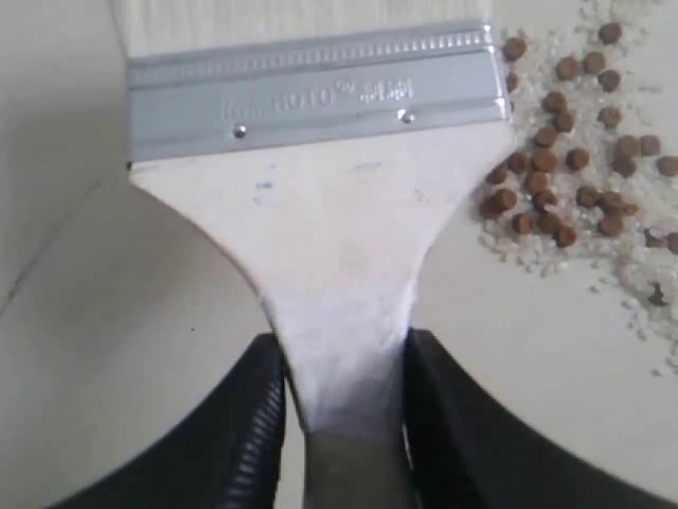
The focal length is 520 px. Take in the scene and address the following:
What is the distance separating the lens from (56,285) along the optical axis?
0.191 metres

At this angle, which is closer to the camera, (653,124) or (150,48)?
(150,48)

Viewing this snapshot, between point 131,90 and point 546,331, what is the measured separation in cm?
15.4

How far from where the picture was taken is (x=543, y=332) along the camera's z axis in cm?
18.6

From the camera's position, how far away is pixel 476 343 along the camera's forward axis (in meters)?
0.186

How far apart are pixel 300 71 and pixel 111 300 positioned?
12.6 centimetres

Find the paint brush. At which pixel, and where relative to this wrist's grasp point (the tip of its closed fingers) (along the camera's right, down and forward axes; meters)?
(339,244), offset (-0.001, -0.029, -0.018)

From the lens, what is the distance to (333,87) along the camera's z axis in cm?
10.6

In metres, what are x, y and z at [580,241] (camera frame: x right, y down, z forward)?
(0.086, 0.004, 0.185)

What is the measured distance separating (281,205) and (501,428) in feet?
0.184

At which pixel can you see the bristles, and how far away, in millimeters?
[298, 19], 107 millimeters

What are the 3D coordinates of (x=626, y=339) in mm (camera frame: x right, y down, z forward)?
(102, 38, 185)

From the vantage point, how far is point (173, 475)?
2.44 inches

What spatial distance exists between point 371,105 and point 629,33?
0.449ft

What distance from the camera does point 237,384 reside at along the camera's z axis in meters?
0.086

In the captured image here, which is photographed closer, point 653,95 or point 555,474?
point 555,474

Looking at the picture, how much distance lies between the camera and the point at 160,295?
0.623ft

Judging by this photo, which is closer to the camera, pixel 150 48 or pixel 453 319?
pixel 150 48

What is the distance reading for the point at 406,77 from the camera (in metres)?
0.107
